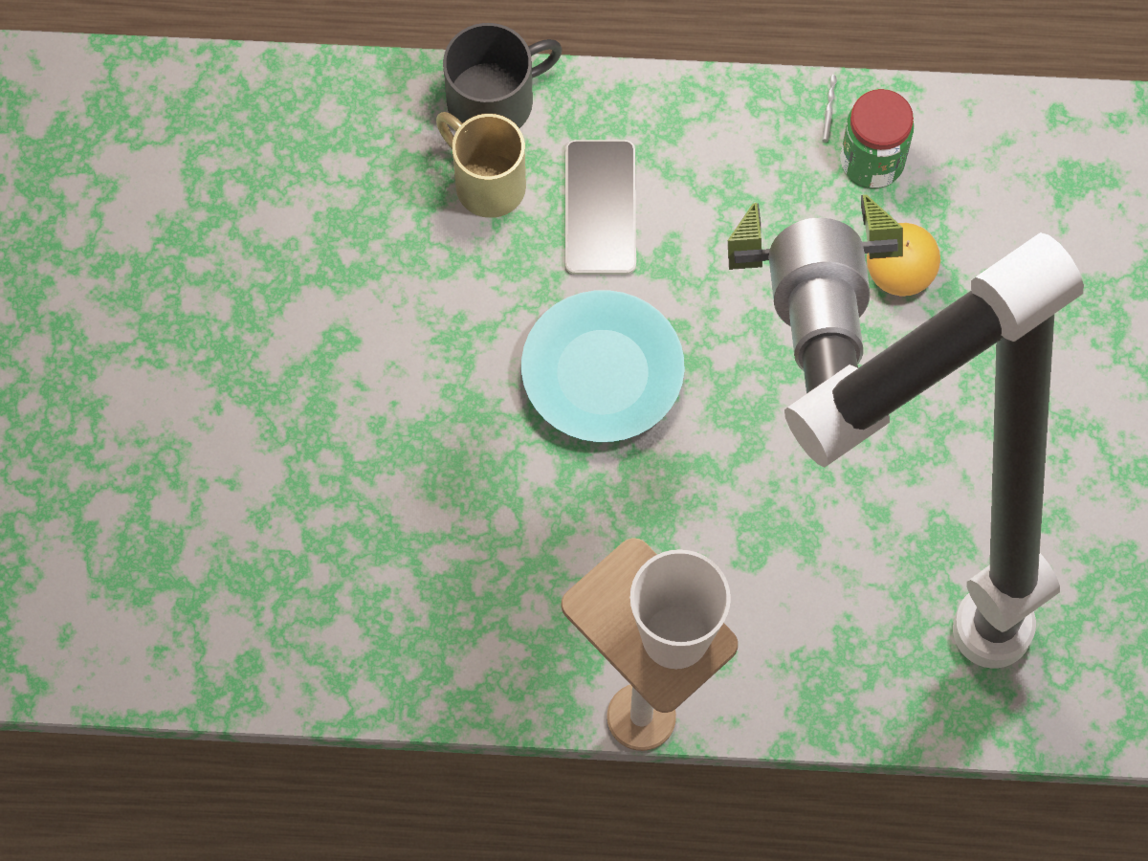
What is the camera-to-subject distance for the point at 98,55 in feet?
9.492

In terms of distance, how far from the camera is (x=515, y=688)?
266.7cm

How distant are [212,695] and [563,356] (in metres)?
0.467

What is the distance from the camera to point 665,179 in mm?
2846

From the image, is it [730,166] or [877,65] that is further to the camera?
[877,65]

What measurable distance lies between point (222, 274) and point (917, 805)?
3.462 feet

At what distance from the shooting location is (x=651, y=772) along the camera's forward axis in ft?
10.846

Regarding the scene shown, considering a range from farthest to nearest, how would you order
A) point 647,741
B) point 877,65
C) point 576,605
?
point 877,65, point 647,741, point 576,605

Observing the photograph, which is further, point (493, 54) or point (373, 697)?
point (493, 54)

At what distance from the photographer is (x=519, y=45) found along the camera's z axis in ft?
9.247

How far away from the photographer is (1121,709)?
8.727ft

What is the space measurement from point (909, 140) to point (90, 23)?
129.6cm

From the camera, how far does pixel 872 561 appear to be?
2.709m

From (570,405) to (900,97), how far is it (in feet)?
1.425

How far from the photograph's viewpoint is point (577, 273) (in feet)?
9.206

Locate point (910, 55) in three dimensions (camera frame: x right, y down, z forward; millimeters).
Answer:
(423, -473, 3623)

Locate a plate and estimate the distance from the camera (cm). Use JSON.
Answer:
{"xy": [603, 365], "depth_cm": 277.3}

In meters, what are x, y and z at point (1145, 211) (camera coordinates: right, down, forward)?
(0.563, -0.215, 2.833)

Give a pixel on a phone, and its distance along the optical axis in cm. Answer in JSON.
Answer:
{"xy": [600, 208], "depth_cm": 282.6}
